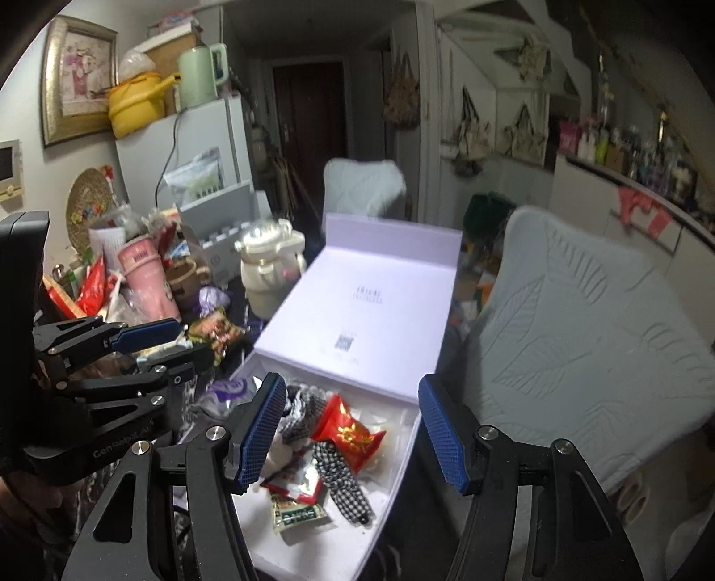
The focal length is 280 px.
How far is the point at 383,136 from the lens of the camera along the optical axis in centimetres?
261.1

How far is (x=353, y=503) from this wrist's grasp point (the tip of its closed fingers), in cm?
17.4

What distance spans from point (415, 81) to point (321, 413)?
2105mm

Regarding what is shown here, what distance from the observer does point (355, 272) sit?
41.3cm

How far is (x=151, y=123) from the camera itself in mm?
605

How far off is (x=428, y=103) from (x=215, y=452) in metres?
1.93

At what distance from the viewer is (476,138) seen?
151.5cm

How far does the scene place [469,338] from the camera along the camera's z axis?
19.02 inches

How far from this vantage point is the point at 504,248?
0.41 metres

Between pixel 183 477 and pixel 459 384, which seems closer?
pixel 183 477

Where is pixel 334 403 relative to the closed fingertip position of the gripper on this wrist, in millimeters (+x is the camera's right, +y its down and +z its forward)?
(-19, 59, 126)

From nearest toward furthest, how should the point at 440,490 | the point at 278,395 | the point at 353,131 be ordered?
the point at 278,395 → the point at 440,490 → the point at 353,131

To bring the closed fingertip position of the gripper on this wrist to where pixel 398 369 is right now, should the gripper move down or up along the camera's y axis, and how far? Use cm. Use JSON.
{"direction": "down", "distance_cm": 3.5}

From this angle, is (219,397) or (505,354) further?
(505,354)

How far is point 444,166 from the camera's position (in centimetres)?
165.4

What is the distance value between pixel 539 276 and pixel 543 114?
2.31 metres

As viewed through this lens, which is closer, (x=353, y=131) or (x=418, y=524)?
(x=418, y=524)

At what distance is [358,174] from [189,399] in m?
0.62

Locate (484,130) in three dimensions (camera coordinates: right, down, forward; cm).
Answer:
(95.1, -125.9, 152.4)

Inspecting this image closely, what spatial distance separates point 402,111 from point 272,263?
1938 millimetres

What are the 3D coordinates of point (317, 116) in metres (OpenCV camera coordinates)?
(-0.463, -2.473, 2.990)

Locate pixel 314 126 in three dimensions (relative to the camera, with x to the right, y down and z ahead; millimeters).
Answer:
(-495, -2356, 3068)

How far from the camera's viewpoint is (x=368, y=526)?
0.21 meters

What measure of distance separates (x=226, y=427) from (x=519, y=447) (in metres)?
0.10

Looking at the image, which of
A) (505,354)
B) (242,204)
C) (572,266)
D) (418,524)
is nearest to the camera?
(418,524)

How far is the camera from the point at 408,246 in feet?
1.35

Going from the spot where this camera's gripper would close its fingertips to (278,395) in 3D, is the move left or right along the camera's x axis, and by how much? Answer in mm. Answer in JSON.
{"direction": "left", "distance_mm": 32}
